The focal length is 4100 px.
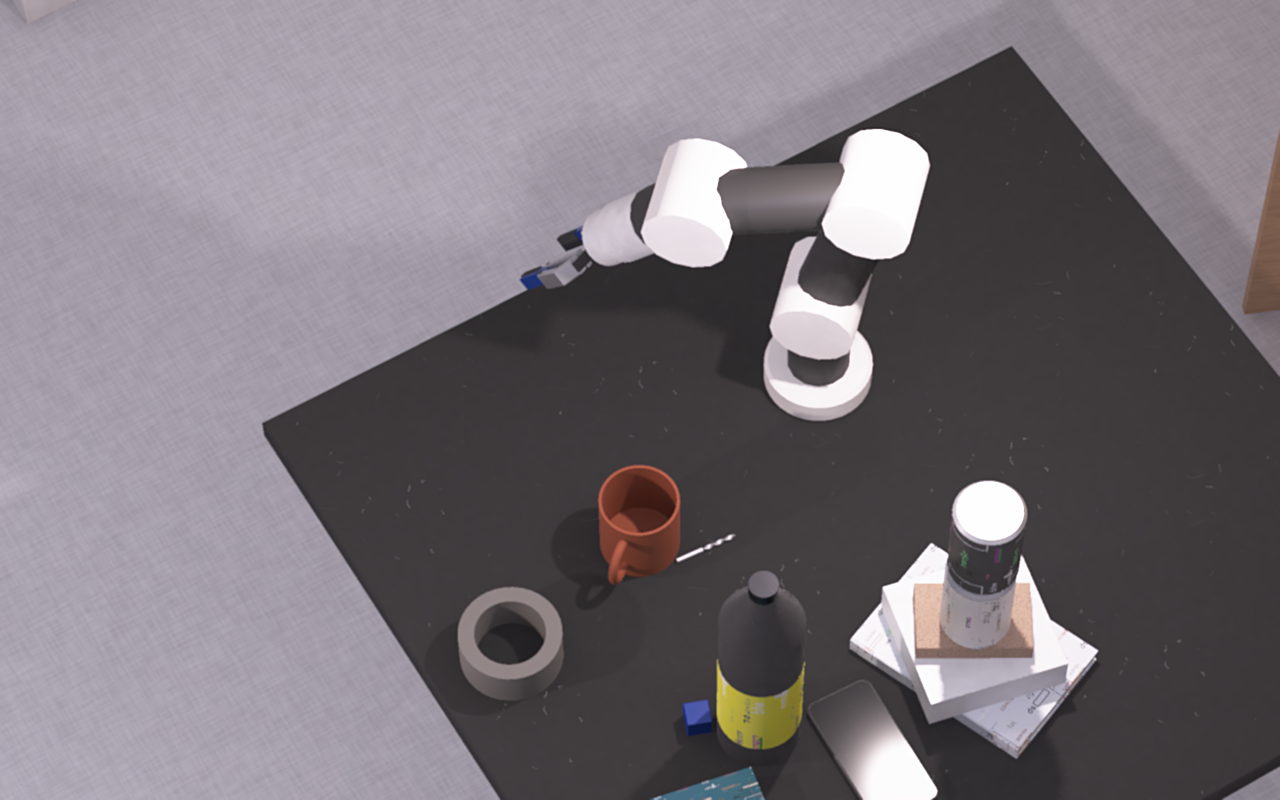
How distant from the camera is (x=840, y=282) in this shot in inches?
168.98

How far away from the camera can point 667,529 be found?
14.215ft

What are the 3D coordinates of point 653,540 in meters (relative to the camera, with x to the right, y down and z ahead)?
(0.014, 0.149, 4.334)

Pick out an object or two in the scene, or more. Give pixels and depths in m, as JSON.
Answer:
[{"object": "can", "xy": [986, 537], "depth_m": 4.062}]

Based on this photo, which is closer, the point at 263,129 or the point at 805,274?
the point at 805,274

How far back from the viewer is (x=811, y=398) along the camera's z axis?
4469 millimetres

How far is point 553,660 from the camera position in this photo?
429.3 cm

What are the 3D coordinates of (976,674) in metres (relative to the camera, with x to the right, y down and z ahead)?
(0.349, 0.285, 4.256)

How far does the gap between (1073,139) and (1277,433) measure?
443 mm

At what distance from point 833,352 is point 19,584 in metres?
1.324

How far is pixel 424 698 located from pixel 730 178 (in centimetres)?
115.0

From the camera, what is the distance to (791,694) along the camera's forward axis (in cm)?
416.3

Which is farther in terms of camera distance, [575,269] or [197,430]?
[197,430]

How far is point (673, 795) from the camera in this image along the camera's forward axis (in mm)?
4234

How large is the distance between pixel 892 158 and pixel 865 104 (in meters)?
1.428

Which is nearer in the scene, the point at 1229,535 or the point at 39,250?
the point at 1229,535

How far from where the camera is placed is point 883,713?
4.296m

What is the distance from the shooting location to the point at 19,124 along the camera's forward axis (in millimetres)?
5585
